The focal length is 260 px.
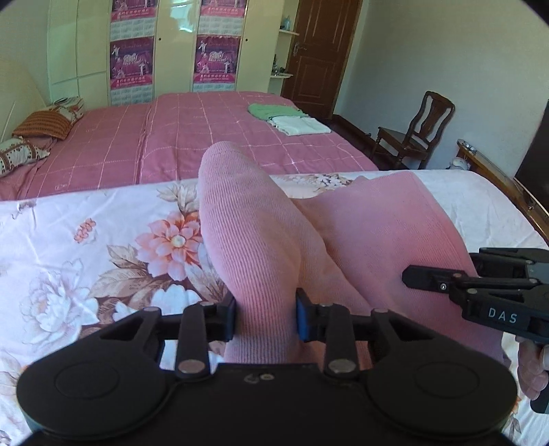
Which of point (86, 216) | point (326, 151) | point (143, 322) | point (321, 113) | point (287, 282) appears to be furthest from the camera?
point (321, 113)

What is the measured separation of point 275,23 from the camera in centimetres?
174.5

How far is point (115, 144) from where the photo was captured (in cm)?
101.8

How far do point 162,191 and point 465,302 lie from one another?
354 millimetres

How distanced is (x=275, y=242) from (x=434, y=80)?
8.821ft

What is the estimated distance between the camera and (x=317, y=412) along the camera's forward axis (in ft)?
0.150

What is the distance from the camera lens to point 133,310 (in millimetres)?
207

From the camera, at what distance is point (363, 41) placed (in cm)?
235.9

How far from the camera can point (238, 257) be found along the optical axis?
14.5cm

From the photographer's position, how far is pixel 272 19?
5.584ft

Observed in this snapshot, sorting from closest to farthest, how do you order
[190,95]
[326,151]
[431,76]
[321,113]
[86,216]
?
[86,216], [326,151], [190,95], [431,76], [321,113]

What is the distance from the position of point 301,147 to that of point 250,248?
103.8 cm

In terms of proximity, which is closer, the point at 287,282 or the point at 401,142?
the point at 287,282

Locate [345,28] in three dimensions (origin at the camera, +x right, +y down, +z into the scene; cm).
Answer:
(93.0, -249.8, 226.2)

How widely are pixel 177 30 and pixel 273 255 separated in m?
2.309

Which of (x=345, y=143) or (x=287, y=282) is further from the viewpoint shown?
(x=345, y=143)

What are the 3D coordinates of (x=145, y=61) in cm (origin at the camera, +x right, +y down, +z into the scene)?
(-103.3, -144.7, 161.2)

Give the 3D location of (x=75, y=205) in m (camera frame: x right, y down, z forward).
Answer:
(-0.265, -0.039, 0.279)

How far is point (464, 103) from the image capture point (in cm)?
154.0

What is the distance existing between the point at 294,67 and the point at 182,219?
9.630 ft

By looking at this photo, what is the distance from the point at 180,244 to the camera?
27.2 cm

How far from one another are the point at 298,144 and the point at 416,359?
1145 mm
